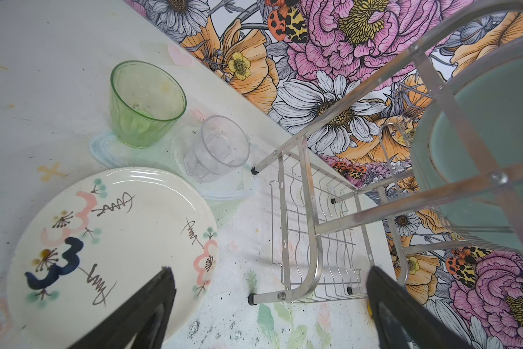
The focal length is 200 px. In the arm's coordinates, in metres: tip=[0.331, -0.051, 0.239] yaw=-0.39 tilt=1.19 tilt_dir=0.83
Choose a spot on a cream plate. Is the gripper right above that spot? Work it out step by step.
Cream plate: at (115, 241)
Where the gripper would land: (146, 300)
Gap right in the image ≈ -0.052 m
Gap up in the image ≈ 0.053 m
Image right, in the arm's axes = (cos(yaw), sin(yaw)) = (cos(-0.39), sin(-0.39)) = (0.925, -0.380)
Image up, in the arm's axes = (-sin(yaw), cos(yaw)) = (0.380, 0.925)
Move = gap right × image right + gap up × image up = -0.052 × (0.925, -0.380) + 0.053 × (0.380, 0.925) = (-0.028, 0.069) m
Goal = tip + move = (0.331, -0.051) + (-0.028, 0.069) = (0.303, 0.018) m
Length of the move = √((-0.028)² + 0.069²) = 0.074 m
Lined up (within 0.02 m)? 0.074 ≥ 0.02, so no
